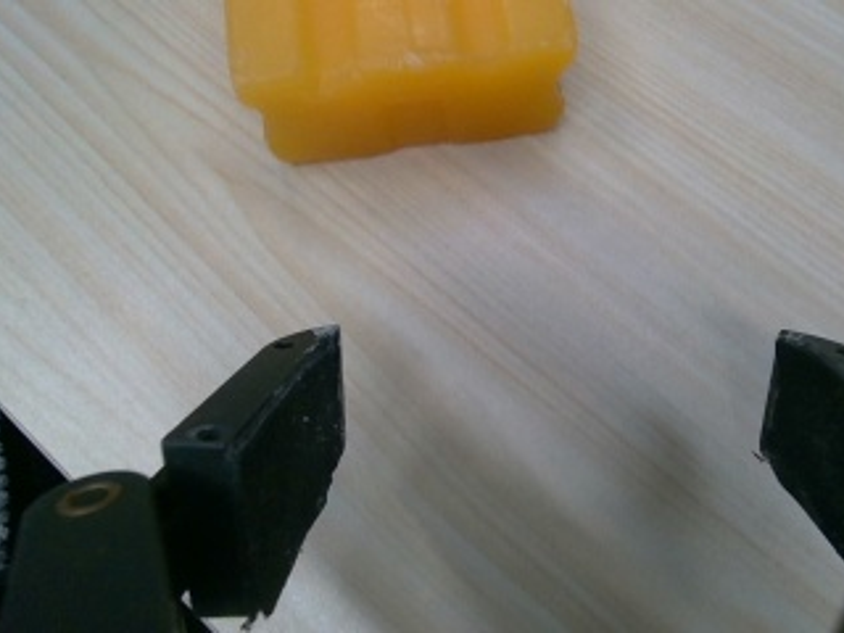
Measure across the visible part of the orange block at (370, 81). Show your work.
Actual span ≈ 6.8 cm
Edge pixels: (233, 81), (560, 81)
Span in pixels = 560 - 233 = 327 px
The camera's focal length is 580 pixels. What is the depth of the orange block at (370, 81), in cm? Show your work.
Depth = focal length * actual span / span in pixels = 580 * 6.8 / 327 = 12.1 cm
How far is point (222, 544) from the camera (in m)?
0.063
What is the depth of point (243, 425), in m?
0.064
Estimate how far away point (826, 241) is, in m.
0.138
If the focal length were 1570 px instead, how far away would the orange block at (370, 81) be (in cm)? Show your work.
Depth = focal length * actual span / span in pixels = 1570 * 6.8 / 327 = 32.6 cm
